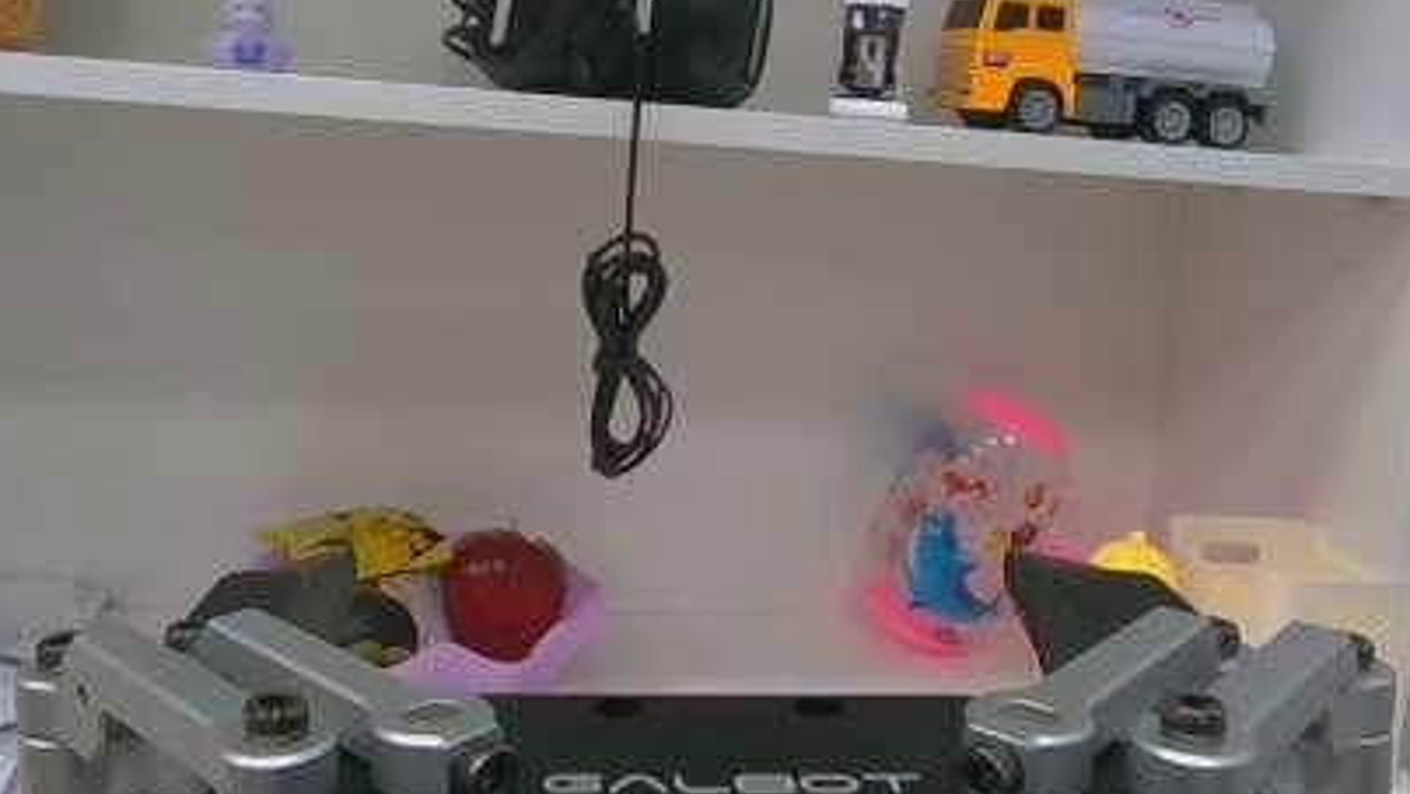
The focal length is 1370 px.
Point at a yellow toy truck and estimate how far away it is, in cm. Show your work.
Position in the image: (1128, 61)
Edges: (942, 48), (1267, 74)
Span in pixels = √((1267 − 942)² + (74 − 48)²) = 326 px
Real span ≈ 20.1 cm
Depth = focal length × real span / span in pixels = 1370 × 20.1 / 326 = 84.5 cm
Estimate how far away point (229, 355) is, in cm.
87.5
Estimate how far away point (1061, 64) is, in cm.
81.0
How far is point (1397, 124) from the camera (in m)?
0.783
